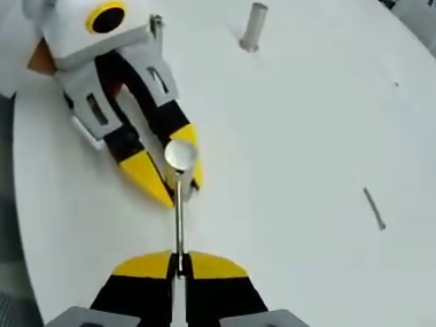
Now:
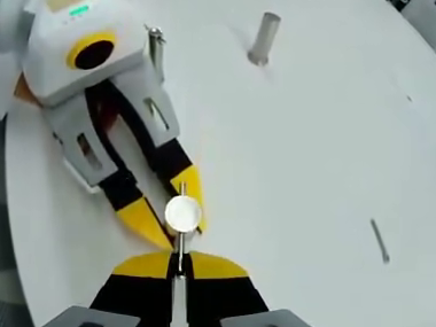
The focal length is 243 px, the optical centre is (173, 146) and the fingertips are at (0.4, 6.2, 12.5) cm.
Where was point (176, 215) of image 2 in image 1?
[175, 153]
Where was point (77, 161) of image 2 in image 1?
[86, 117]
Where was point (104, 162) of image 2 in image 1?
[110, 118]
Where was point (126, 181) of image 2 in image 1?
[129, 136]
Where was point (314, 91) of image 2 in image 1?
[302, 74]
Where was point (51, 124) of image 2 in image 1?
[63, 86]
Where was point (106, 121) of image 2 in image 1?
[112, 89]
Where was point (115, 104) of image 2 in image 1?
[120, 75]
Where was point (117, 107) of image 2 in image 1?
[122, 77]
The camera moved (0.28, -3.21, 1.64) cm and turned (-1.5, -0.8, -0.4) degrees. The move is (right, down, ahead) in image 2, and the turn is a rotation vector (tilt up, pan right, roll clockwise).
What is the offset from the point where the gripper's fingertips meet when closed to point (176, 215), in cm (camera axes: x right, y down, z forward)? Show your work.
Match in image 1: (175, 153)
Lens distortion: small
Without the rotation = (175, 153) rotated by (1.5, 0.8, 0.4) degrees = (178, 147)
Shift in y = 147 - 215 = -68 px
Pixels from centre = 147 - 146 = 1 px
Depth = (focal length × move down - pixels from centre × move ahead) / shift = (243 × (-3.21) - 1 × 1.64) / (-68) = (-780.03 - 1.64) / (-68) = -781.67 / (-68) = 11.5 cm
Right of the camera = (x - centre x) × depth / focal length = (176 - 173) × 11.5 / 243 = 0.1 cm
Down from the camera = (y - centre y) × depth / focal length = (215 - 146) × 11.5 / 243 = 3.3 cm
From the fingertips = (right, down, depth) - fingertips = (0.1, 3.3, 11.5) - (0.4, 6.2, 12.5) = (-0.3, -2.9, -1.0) cm
Would closing now pinch that exact spot? no
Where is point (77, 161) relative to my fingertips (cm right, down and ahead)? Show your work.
Match in image 1: (86, 117)
Lens distortion: small
Without the rotation = (86, 117) rotated by (1.5, 0.8, 0.4) degrees = (90, 110)
Shift in y = 110 - 161 = -51 px
Pixels from centre = 110 - 146 = -36 px
Depth = (focal length × move down - pixels from centre × move ahead) / shift = (243 × (-3.21) - (-36) × 1.64) / (-51) = (-780.03 - (-59.04)) / (-51) = -720.99 / (-51) = 14.1 cm
Right of the camera ≈ -5.9 cm
Down from the camera ≈ 0.9 cm
From the fingertips = (right, down, depth) - fingertips = (-5.9, 0.9, 14.1) - (0.4, 6.2, 12.5) = (-6.3, -5.3, 1.6) cm
Would closing now pinch that exact spot? no
